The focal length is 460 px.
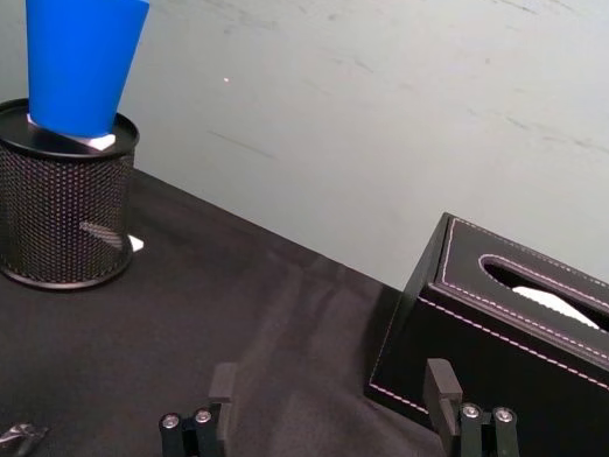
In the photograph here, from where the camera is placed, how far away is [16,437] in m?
0.209

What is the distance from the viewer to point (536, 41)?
1.884 feet

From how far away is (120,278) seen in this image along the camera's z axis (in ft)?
1.057

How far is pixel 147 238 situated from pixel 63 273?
3.54 inches

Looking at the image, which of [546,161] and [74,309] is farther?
[546,161]

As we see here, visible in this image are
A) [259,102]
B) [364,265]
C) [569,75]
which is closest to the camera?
[569,75]

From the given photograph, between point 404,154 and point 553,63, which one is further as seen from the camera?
point 404,154

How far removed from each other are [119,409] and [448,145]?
556 mm

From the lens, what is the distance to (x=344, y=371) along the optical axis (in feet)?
1.025

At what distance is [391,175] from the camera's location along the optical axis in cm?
69.4

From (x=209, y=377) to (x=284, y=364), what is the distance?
5.1 centimetres

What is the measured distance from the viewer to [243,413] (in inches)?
10.19

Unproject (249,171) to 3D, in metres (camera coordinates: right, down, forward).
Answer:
(-0.092, -0.094, 0.764)

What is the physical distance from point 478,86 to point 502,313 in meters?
0.450

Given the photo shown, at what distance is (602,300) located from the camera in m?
0.307

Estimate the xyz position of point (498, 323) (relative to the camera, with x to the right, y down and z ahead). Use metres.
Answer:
(0.104, 0.051, 0.247)

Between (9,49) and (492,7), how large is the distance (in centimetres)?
80.4

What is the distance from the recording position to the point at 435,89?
630 mm

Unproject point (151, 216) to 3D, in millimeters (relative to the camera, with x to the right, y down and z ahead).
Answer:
(-134, -11, 399)

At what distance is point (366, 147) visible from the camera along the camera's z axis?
0.689 meters

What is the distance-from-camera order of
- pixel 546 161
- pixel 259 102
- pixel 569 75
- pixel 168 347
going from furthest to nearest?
pixel 259 102, pixel 546 161, pixel 569 75, pixel 168 347

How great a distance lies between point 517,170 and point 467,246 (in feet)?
1.264

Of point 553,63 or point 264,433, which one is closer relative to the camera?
point 264,433
